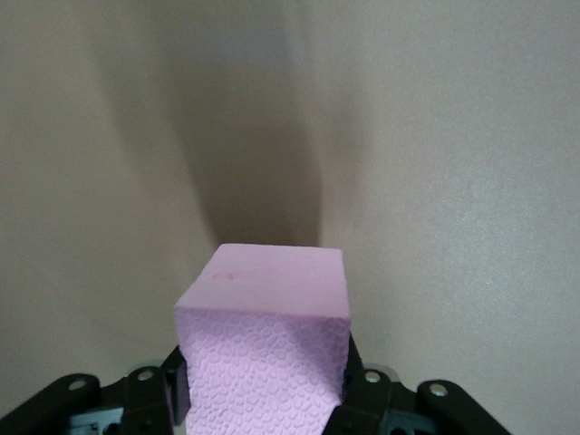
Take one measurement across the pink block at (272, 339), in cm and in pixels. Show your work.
Real size ≈ 5.9 cm
Endpoints: (178, 339), (348, 339)
Size in pixels = 348 - 178 = 170 px
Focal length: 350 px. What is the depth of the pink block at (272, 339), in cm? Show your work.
Distance = focal length × real size / size in pixels = 350 × 5.9 / 170 = 12.1 cm
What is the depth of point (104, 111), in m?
0.211
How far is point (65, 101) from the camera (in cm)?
21.4
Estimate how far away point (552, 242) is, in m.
0.185
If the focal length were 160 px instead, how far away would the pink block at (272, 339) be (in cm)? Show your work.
Distance = focal length × real size / size in pixels = 160 × 5.9 / 170 = 5.6 cm
